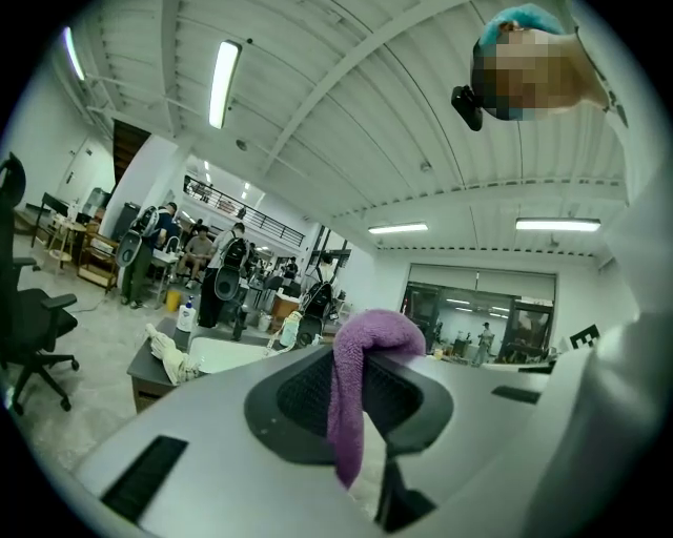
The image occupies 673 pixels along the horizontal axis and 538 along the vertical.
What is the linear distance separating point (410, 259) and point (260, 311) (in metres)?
3.852

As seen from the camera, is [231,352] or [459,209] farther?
[459,209]

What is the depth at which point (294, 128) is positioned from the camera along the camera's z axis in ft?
4.540

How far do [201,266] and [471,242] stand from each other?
5492 mm

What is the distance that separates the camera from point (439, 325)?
132.87 inches

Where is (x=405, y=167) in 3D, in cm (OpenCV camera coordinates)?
(84.0, -128.6, 172.1)

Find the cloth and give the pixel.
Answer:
(358, 394)

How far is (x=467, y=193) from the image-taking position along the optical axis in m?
1.612

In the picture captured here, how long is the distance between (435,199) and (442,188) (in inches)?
7.39

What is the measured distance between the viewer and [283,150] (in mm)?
1981

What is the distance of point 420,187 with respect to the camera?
1956mm

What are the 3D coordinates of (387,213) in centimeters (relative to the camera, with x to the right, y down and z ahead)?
(87.7, -100.0, 271.2)

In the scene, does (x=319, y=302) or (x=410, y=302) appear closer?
(x=319, y=302)

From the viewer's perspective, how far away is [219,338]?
65.2cm

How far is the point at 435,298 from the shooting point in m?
3.550

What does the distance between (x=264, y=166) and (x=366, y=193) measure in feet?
5.721

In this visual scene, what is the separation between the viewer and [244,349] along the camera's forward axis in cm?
68.6

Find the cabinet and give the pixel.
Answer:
(147, 380)
